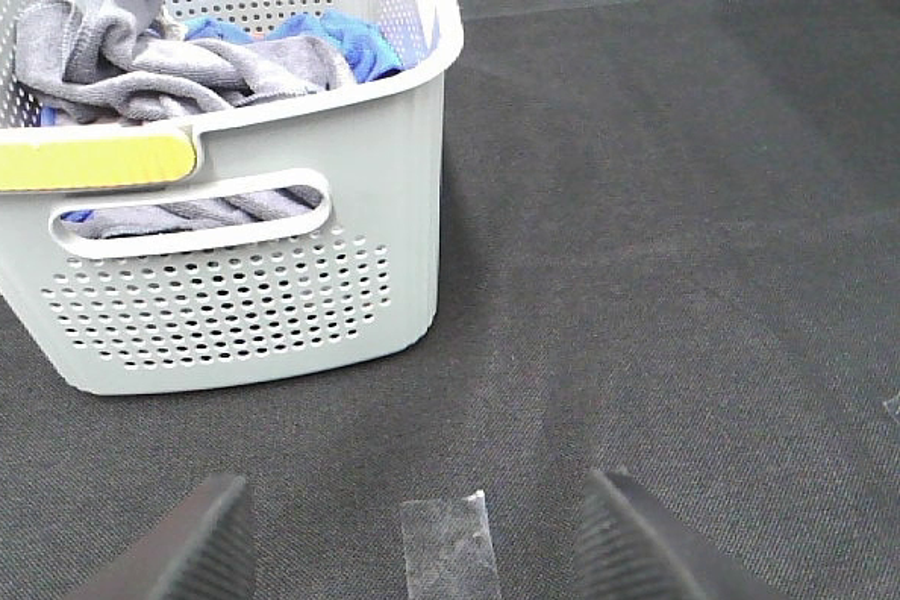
Moving the basket seen at (234, 302) away from the photo's centre by pulling: which side is the puller on, right or left? Left.
If a spotlight crossed the photo starting at the right edge, would it light the towel seen at (158, 70) before or after lighting the centre? After.
To tow the basket seen at (234, 302) further from the centre of the photo, which side of it should the rope be tied to, left or right? Left.
